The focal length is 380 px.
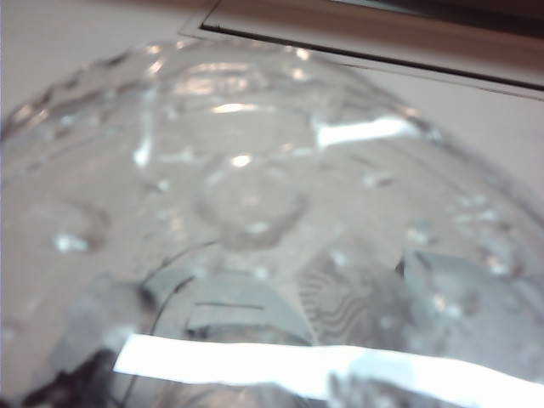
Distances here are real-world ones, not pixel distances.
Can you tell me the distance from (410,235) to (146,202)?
0.458 ft

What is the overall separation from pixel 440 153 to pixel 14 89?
28.3 cm

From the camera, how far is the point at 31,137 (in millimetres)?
222

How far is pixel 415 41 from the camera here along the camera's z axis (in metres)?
0.393

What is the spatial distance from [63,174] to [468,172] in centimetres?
23.9

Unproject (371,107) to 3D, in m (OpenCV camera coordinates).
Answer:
(0.069, -0.073, 0.290)

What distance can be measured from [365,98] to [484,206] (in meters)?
0.122

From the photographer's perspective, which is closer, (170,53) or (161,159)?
(161,159)

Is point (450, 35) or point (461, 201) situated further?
point (450, 35)

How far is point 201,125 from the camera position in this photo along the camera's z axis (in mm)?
257

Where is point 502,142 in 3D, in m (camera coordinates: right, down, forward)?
(0.158, -0.044, 0.275)

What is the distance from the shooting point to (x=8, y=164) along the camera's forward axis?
0.206 metres

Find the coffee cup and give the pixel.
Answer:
(256,213)

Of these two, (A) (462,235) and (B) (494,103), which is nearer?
(A) (462,235)

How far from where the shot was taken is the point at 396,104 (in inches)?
11.69

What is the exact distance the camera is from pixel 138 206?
0.200 m

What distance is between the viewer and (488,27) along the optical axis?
44.0 cm

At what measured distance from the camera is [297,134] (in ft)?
0.857
